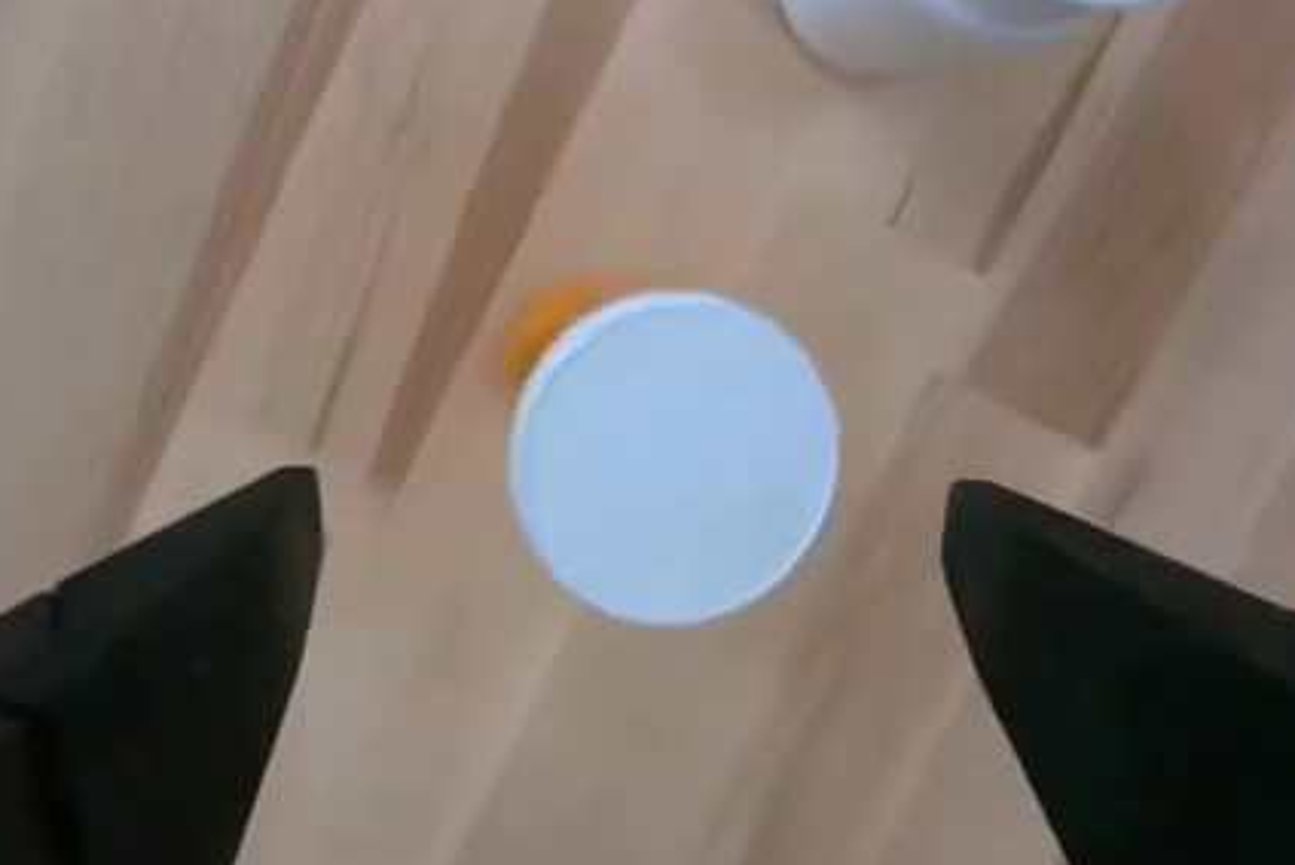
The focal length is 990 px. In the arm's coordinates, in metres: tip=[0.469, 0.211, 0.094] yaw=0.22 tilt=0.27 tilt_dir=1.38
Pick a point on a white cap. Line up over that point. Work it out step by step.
White cap: pixel (679, 460)
Going straight down, the gripper lands at: (623, 488)
Gap right in the image ≈ 0.007 m
Gap up in the image ≈ 0.004 m
Image right, in the arm's axes = (cos(yaw), sin(yaw)) = (cos(0.22), sin(0.22)) = (0.976, 0.218)
Image up, in the arm's axes = (-sin(yaw), cos(yaw)) = (-0.218, 0.976)
Move = gap right * image right + gap up * image up = 0.007 * (0.976, 0.218) + 0.004 * (-0.218, 0.976) = (0.006, 0.005) m
Target = tip + move = (0.469, 0.211) + (0.006, 0.005) = (0.475, 0.216) m
Distance to move = sqrt(0.006^2 + 0.005^2) = 0.008 m
Lined up already (within 0.02 m)? 0.008 < 0.02, so yes
